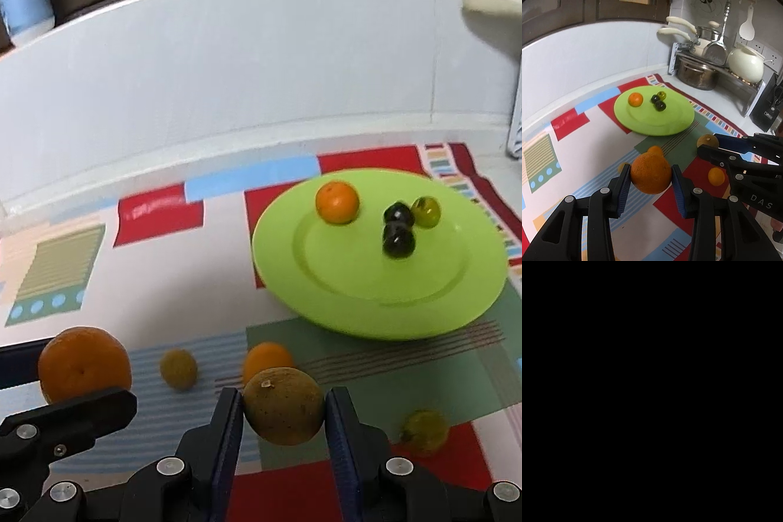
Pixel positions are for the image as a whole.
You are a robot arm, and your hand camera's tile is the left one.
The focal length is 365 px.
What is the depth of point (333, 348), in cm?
25.0
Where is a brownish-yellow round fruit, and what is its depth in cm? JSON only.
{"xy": [284, 405], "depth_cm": 11.0}
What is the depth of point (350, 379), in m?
0.23
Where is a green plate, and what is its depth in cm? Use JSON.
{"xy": [468, 296], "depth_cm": 24.7}
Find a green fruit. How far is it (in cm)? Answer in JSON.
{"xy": [424, 429], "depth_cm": 18.0}
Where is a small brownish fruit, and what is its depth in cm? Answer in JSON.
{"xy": [178, 367], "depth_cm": 23.0}
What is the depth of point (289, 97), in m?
0.36
